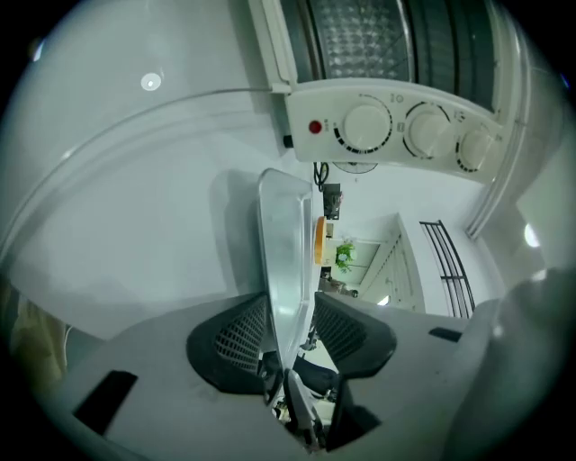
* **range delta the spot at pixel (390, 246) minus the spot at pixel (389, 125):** 341 cm
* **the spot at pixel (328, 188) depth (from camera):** 255 cm
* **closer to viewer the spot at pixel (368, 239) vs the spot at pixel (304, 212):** The spot at pixel (304, 212)
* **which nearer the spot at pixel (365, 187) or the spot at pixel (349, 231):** The spot at pixel (365, 187)
